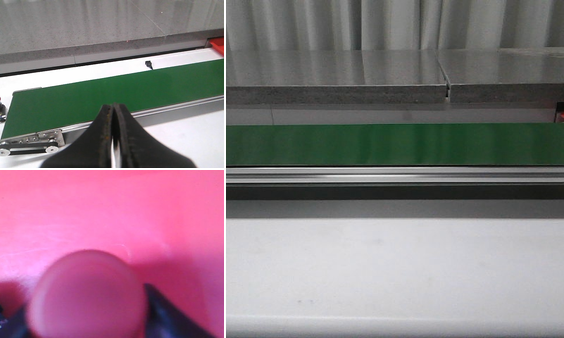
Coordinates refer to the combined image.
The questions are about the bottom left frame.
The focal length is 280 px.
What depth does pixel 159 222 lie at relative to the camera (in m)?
0.177

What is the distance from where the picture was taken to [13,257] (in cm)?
16.9

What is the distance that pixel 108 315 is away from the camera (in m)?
0.083

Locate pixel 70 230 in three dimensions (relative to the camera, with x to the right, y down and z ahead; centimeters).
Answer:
(-2.6, -1.5, 17.4)

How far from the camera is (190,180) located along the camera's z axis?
18.3cm

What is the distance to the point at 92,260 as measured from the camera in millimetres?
89

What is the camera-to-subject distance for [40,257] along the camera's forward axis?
0.170 meters

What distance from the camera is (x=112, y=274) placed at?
87 millimetres

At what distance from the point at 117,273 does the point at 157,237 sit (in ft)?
0.304

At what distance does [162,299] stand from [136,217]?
0.274ft

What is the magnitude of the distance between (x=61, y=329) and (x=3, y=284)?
0.098 m

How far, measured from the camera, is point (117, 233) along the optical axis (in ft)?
0.573

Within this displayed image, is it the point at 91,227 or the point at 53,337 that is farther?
the point at 91,227

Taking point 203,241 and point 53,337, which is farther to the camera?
point 203,241

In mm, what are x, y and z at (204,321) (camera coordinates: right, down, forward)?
(51, 37, 167)

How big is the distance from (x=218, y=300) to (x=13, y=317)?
0.399ft
